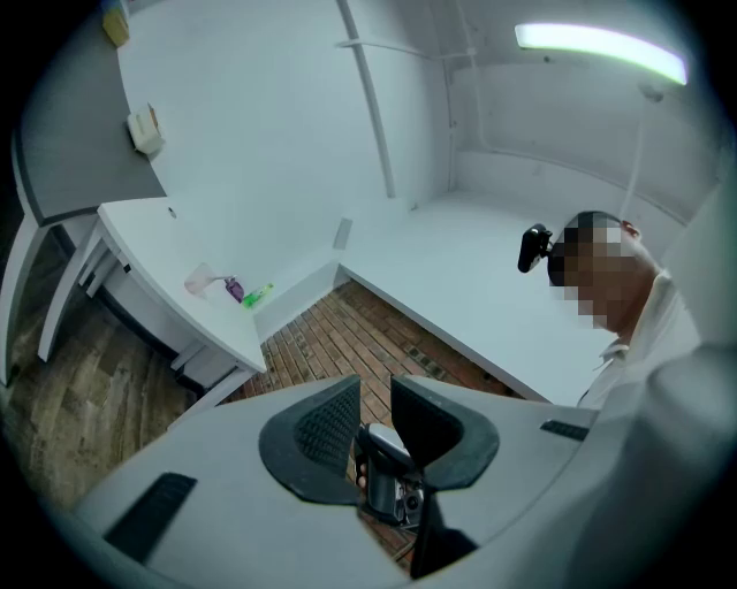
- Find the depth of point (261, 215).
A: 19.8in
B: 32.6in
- B
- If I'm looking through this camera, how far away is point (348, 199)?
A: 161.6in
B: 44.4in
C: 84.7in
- B
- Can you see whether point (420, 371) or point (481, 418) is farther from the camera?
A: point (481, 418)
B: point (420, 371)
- B
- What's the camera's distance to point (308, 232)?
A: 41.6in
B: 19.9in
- A
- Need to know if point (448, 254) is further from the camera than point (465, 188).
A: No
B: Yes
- A
